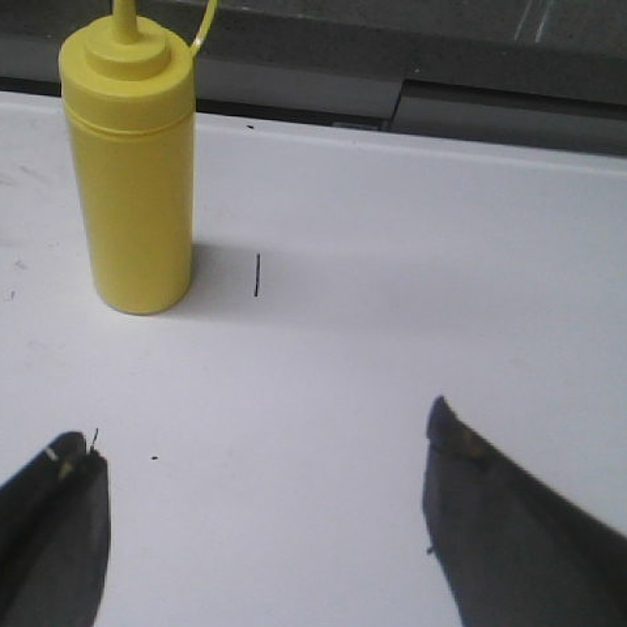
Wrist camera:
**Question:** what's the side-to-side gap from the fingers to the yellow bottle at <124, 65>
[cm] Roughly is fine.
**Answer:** left 6 cm

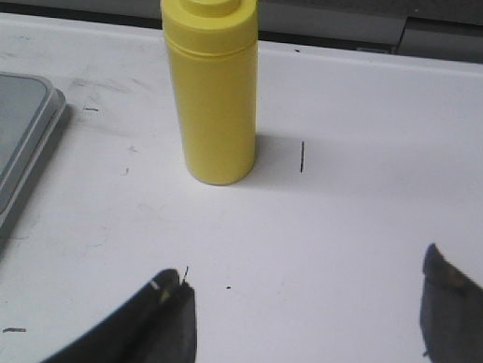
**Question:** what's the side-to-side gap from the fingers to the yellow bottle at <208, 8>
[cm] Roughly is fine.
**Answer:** left 6 cm

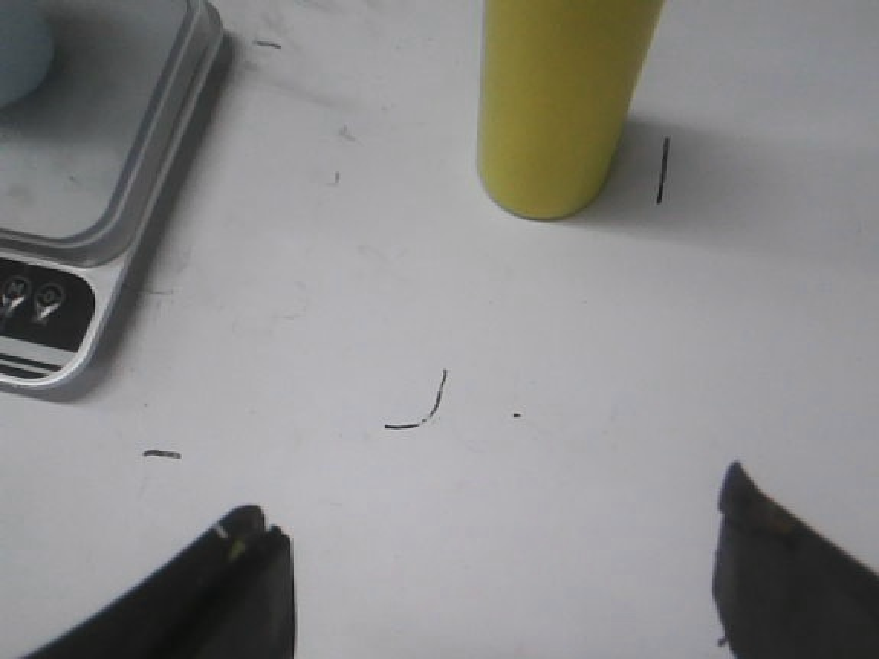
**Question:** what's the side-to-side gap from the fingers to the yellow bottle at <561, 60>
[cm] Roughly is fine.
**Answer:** right 2 cm

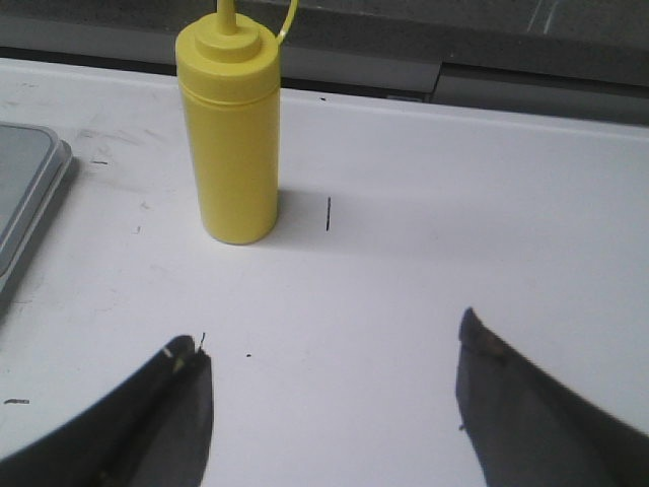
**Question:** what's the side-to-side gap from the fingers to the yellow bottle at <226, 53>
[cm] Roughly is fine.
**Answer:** left 6 cm

